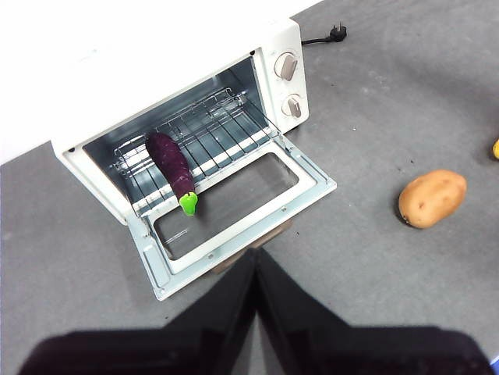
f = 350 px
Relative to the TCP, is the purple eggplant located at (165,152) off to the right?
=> No.
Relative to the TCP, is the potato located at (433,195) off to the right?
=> Yes.
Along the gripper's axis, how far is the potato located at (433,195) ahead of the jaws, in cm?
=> Approximately 31.7 cm.
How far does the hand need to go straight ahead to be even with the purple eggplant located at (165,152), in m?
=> Approximately 0.406 m.
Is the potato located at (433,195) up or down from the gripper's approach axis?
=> Down.
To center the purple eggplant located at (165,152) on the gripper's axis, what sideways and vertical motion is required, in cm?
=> 13.5 cm left, 6.4 cm down.
